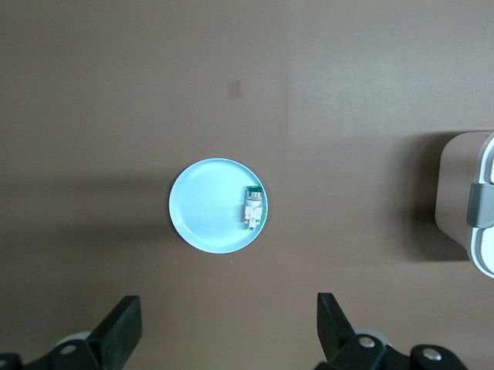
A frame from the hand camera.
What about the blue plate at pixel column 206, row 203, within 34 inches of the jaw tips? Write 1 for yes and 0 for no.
1

